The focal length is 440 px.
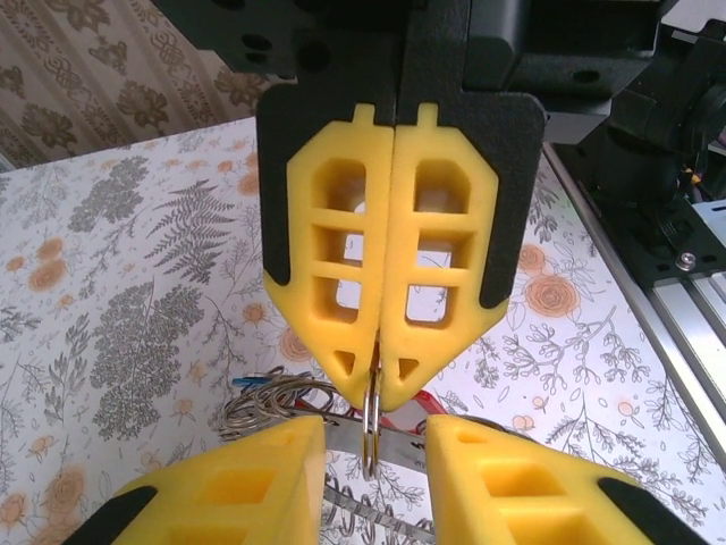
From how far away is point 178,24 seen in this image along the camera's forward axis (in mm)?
90

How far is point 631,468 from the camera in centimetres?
27.0

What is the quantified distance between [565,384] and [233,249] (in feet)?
1.05

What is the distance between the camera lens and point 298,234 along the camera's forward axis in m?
0.09

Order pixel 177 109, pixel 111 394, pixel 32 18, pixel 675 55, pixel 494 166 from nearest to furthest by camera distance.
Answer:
pixel 494 166
pixel 675 55
pixel 111 394
pixel 32 18
pixel 177 109

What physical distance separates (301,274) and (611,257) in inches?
13.67

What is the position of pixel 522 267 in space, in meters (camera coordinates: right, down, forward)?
(0.130, -0.005, 0.370)

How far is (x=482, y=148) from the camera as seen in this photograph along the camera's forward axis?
0.256 ft

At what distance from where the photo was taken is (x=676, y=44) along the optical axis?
272 mm

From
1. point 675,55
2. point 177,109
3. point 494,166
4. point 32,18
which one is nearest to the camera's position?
point 494,166

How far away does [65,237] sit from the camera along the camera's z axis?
0.50m

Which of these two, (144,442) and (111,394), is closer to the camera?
(144,442)

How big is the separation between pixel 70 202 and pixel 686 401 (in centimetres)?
64.6

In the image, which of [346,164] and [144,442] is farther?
[144,442]

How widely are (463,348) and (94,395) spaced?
1.245 feet

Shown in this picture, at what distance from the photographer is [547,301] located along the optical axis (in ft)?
1.14

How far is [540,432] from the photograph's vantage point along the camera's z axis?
0.954 feet

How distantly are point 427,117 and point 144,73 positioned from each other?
2.058 ft

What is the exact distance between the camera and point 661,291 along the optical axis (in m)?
0.34

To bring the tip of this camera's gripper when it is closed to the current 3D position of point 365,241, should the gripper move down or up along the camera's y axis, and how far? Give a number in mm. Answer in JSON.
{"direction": "up", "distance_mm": 41}

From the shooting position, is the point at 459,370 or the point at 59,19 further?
the point at 59,19

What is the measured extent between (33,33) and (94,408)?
1.527 ft

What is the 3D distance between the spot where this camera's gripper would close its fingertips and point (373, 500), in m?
0.22

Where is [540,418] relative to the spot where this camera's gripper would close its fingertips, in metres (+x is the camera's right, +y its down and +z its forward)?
(0.115, 0.063, 0.202)

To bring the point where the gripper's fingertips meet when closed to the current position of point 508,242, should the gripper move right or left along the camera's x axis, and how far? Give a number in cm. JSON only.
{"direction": "right", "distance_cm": 2.5}

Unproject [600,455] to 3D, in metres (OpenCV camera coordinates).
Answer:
(0.147, 0.115, 0.276)

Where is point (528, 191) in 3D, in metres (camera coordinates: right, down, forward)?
(0.029, -0.015, 0.080)
